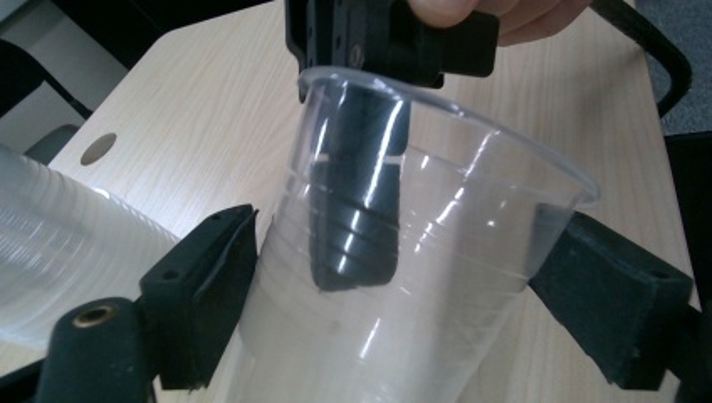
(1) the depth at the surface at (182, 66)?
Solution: About 18.5 inches.
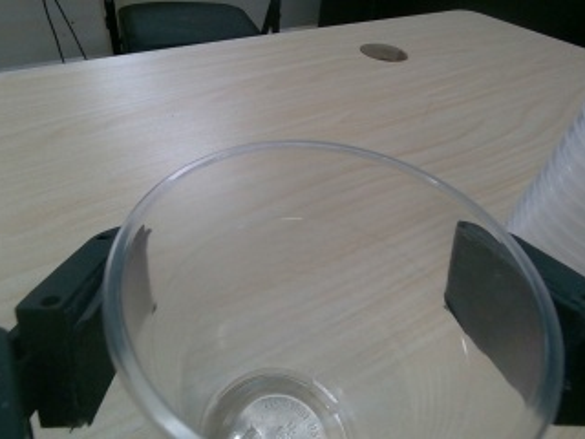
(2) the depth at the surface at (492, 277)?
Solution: About 3.4 inches.
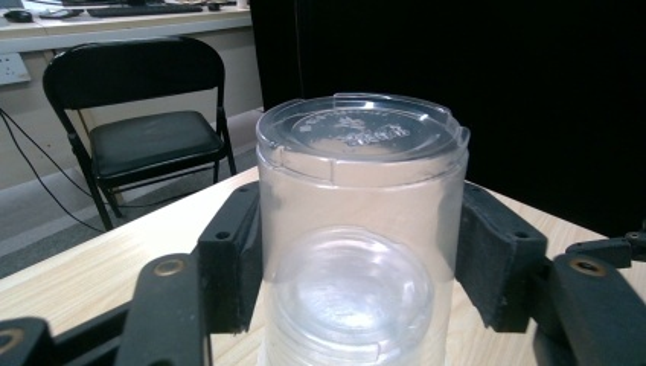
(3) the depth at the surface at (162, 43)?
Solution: About 32.6 inches.
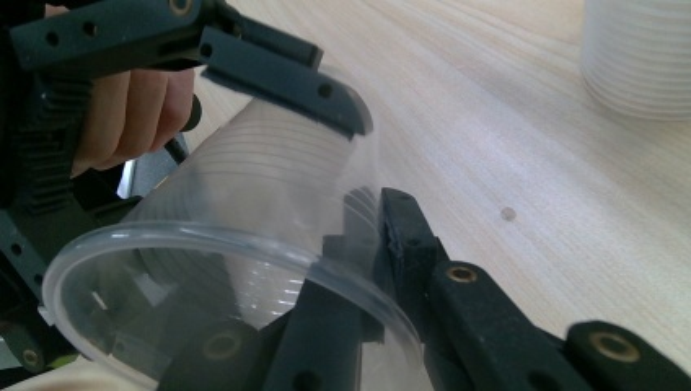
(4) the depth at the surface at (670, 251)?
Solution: About 5.0 inches.
